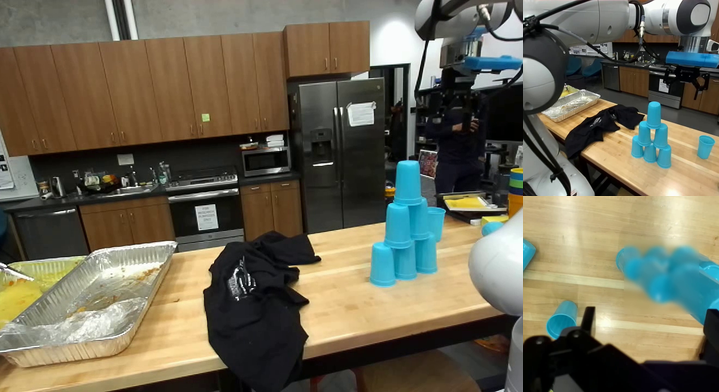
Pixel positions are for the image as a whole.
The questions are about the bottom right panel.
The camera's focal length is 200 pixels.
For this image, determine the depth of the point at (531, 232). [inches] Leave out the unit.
20.5
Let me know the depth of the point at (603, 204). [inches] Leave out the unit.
20.1
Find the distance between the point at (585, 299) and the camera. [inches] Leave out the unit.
23.2
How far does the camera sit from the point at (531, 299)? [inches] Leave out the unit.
22.8
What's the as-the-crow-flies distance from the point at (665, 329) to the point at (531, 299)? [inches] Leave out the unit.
16.5
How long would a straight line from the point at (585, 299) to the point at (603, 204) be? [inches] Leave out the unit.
10.5
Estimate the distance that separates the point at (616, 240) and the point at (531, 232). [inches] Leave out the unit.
8.8
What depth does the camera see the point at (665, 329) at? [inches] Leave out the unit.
25.4
